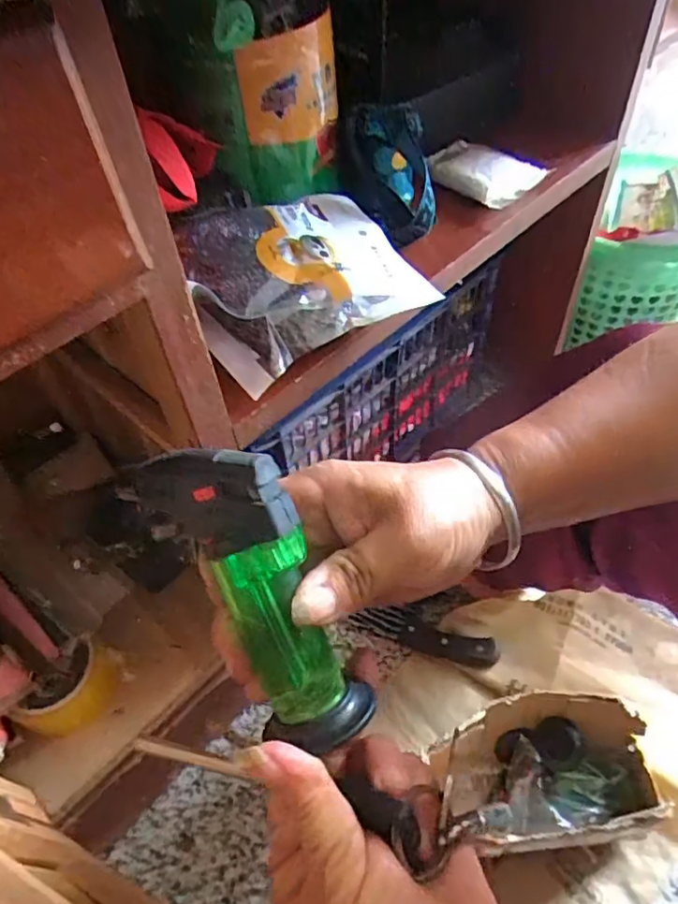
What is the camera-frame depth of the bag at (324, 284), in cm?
43.6
